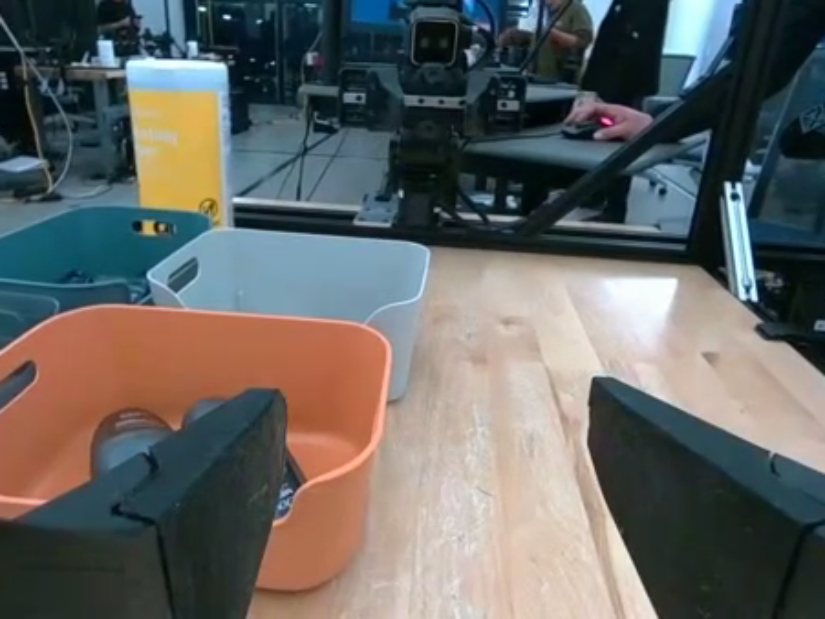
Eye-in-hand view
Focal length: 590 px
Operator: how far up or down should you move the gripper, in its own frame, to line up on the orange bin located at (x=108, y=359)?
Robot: 10.3 cm down.
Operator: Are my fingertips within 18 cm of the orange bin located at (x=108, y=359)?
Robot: No.
